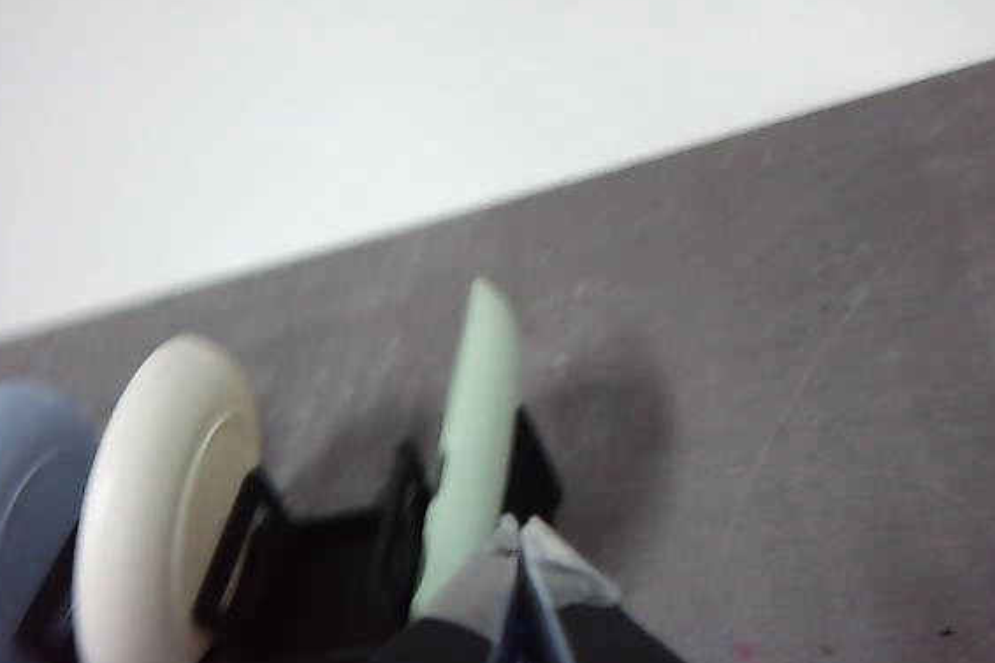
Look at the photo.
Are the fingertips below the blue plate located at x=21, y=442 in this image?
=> Yes.
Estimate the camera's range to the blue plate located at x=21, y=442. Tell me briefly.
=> It's about 45.3 centimeters away.
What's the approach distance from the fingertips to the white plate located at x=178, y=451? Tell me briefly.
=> The white plate located at x=178, y=451: 22.5 centimeters.
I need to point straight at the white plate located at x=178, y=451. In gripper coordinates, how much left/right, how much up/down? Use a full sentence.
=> It's 16.1 centimeters left and 9.0 centimeters down in the gripper's frame.
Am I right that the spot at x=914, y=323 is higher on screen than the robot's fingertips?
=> Yes.
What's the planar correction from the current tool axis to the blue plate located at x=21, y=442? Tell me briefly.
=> Shift 28.3 centimeters left and 11.8 centimeters down.
